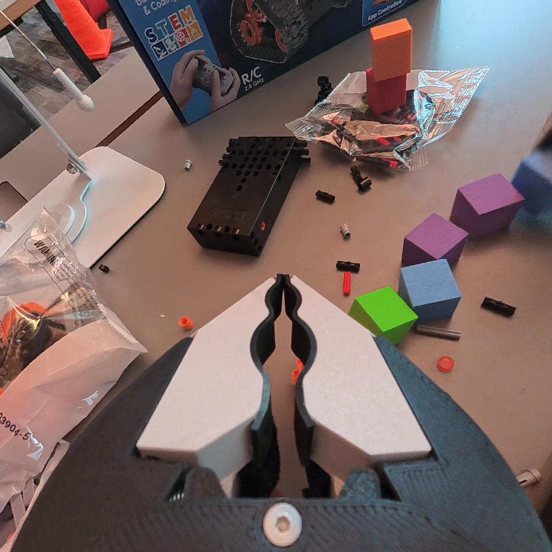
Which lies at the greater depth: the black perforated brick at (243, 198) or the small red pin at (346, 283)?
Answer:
the black perforated brick
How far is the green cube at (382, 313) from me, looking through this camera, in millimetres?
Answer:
160 mm
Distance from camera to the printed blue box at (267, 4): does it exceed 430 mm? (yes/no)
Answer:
no
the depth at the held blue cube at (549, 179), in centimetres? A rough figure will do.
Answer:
17 cm
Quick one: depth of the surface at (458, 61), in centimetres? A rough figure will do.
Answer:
30 cm
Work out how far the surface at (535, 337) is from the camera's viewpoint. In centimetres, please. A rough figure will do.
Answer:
16 cm
